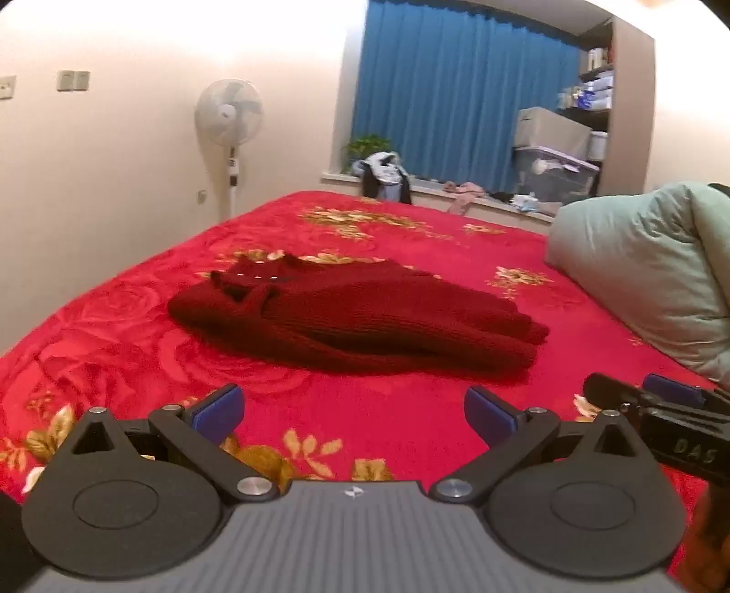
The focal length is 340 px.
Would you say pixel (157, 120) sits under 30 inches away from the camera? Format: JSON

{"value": false}

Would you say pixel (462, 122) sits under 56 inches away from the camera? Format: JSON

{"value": false}

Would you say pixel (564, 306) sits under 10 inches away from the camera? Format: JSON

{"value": false}

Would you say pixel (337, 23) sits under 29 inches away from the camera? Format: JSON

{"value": false}

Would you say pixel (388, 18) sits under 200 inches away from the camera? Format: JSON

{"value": true}

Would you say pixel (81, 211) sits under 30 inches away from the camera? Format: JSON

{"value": false}

